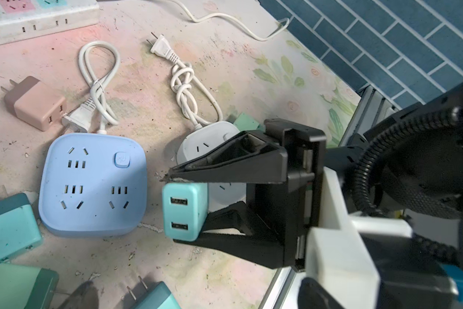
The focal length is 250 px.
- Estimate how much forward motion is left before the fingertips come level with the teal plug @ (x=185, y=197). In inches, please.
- 3.1 inches
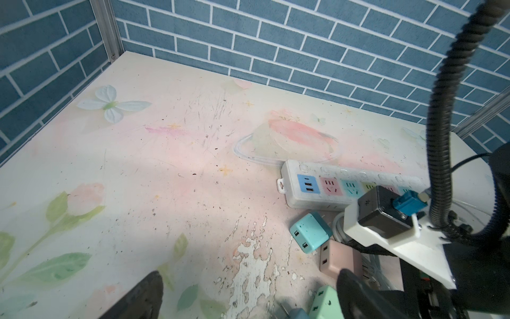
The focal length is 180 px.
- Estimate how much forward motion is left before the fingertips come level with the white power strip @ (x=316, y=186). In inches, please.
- 7.6 inches
